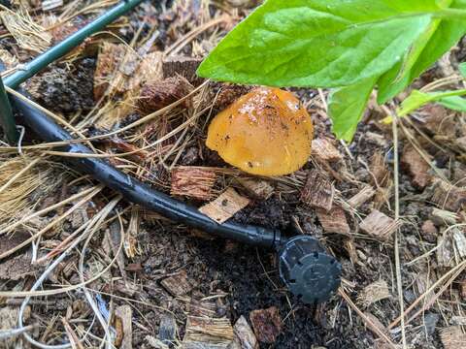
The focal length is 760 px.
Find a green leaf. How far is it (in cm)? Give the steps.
Pixel: (349, 107)
Edge pixels: (336, 135), (362, 80)
Size in the image = √((362 - 336)² + (135 - 80)²) = 61 px
True size ≈ 1.8 cm
Depth = focal length · true size / size in the image = 760 · 1.8 / 61 = 22.4 cm
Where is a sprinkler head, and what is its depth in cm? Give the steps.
Pixel: (309, 269)
Edge pixels: (288, 240), (328, 298)
Size in the image = √((328 - 288)² + (298 - 240)²) = 70 px
True size ≈ 2.0 cm
Depth = focal length · true size / size in the image = 760 · 2.0 / 70 = 21.7 cm
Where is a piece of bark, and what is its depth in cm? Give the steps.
Pixel: (163, 94)
Edge pixels: (138, 103), (190, 84)
Size in the image = √((190 - 138)² + (103 - 84)²) = 55 px
True size ≈ 1.7 cm
Depth = focal length · true size / size in the image = 760 · 1.7 / 55 = 23.5 cm
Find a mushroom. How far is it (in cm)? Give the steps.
Pixel: (263, 133)
Edge pixels: (208, 133), (312, 132)
Size in the image = √((312 - 208)² + (133 - 132)²) = 104 px
True size ≈ 3.1 cm
Depth = focal length · true size / size in the image = 760 · 3.1 / 104 = 22.7 cm
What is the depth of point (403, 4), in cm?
19.4
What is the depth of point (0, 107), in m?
0.222
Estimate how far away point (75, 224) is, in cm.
22.5
